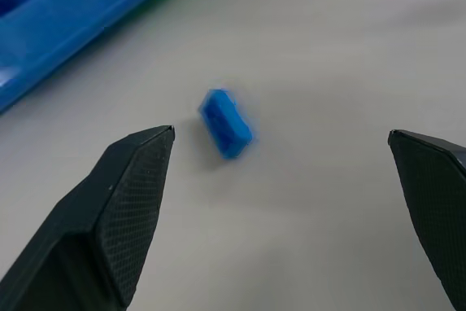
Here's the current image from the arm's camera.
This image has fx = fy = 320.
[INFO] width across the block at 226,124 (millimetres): 18
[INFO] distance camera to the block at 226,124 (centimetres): 15.2
